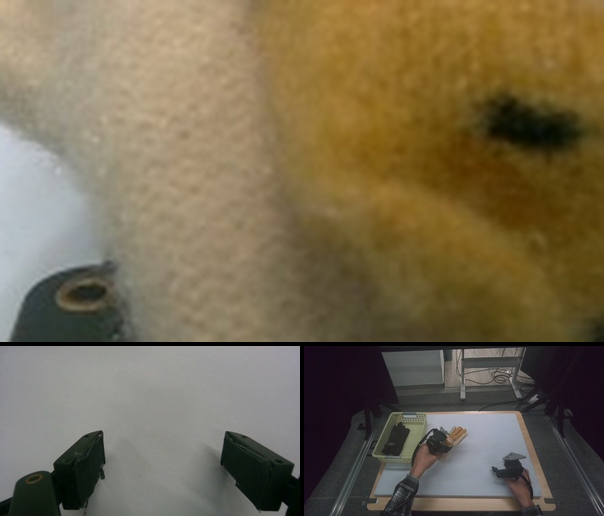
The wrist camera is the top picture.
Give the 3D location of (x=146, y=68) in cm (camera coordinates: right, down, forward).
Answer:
(-1.4, -0.9, 6.9)

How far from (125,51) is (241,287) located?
0.02 metres

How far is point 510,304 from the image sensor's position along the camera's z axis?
0.06m

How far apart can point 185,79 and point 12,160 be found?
5.86 inches

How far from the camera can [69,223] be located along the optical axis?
19.6 cm

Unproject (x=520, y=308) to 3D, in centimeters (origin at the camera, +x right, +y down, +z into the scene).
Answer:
(1.7, 1.1, 6.1)

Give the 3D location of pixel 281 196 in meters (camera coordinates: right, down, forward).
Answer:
(-0.002, 0.002, 0.065)

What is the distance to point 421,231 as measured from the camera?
0.192 feet

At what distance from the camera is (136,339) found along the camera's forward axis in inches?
2.72

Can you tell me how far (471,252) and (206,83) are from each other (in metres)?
0.03

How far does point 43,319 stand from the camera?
76mm

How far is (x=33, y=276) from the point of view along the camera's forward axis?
192 mm

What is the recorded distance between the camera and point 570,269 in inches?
2.41

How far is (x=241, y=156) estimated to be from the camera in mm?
66

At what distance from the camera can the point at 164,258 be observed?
0.220 ft
